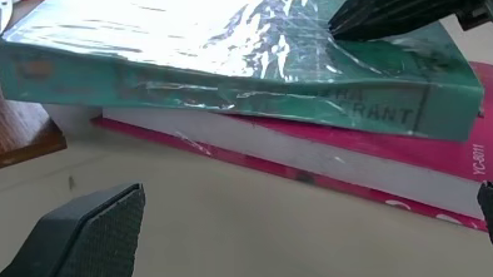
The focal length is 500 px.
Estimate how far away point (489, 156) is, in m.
0.235
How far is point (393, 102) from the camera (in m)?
0.235
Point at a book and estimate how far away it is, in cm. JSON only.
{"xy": [244, 34], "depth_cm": 26.5}
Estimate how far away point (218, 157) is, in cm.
25.3
